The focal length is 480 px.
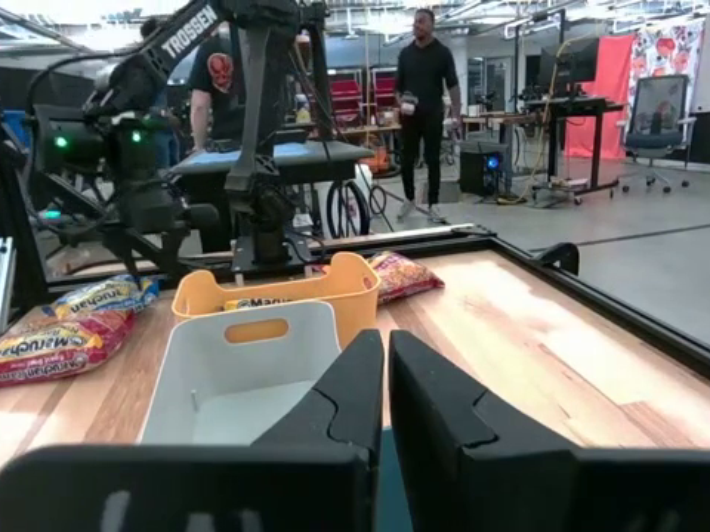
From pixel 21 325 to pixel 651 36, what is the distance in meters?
5.886

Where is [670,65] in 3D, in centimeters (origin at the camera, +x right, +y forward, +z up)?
(314.5, 485.6, 200.0)

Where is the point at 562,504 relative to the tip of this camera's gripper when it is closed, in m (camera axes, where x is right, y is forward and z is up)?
(0.010, -0.072, 0.000)

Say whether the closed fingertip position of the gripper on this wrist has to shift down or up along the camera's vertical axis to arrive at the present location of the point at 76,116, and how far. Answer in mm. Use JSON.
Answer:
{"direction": "up", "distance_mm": 197}

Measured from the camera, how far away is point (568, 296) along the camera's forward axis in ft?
2.099

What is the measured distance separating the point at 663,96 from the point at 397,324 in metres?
5.147

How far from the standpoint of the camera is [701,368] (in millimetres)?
448

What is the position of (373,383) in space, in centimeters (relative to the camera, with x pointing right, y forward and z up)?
(0.3, 7.8, -1.9)

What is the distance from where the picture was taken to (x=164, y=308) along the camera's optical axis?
694 mm

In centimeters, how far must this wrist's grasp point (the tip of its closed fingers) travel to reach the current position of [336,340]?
33.1

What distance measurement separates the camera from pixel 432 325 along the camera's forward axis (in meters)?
0.583

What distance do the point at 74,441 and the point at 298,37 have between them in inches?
23.36

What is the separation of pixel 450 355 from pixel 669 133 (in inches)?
204.49

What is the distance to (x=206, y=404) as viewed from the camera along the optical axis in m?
0.448

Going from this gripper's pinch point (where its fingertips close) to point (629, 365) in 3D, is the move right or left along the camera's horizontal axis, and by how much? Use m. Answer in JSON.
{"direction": "right", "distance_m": 0.259}

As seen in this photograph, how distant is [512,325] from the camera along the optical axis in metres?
0.569

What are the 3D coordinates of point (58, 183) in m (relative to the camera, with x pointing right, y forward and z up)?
(-0.438, 0.682, 0.121)

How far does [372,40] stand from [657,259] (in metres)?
3.237

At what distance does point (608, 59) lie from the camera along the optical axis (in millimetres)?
4813

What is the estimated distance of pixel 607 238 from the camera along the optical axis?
12.631 ft

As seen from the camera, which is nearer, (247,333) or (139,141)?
(247,333)

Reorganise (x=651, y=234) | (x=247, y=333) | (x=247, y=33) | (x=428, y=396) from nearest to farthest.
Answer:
(x=428, y=396)
(x=247, y=333)
(x=247, y=33)
(x=651, y=234)

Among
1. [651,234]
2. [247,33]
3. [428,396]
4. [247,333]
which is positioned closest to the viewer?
[428,396]

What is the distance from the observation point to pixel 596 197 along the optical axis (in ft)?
16.709

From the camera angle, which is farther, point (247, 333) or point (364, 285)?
point (364, 285)

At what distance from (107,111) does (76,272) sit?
39.8 cm

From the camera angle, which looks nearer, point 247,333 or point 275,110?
point 247,333
